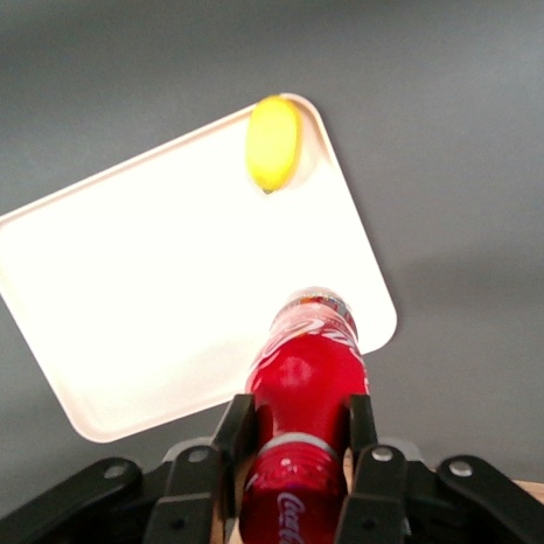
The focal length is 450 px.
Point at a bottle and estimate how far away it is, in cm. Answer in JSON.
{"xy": [309, 368], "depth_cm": 15.1}
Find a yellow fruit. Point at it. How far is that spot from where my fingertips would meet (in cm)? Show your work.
Where the fingertips would meet: at (295, 419), depth ≈ 15.5 cm
Yellow fruit: at (273, 134), depth ≈ 37.3 cm
Ahead = object depth - fingertip depth = 37.3 - 15.5 = 21.8 cm
Right of the fingertips ≈ -3.2 cm
Down from the fingertips ≈ -16.1 cm
Distance = sqrt(ahead^2 + right^2 + down^2) = sqrt(21.8^2 + (-3.2)^2 + (-16.1)^2) = 27.3 cm
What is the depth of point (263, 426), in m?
0.136
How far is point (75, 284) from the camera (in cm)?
45.2
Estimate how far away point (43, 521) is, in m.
0.088
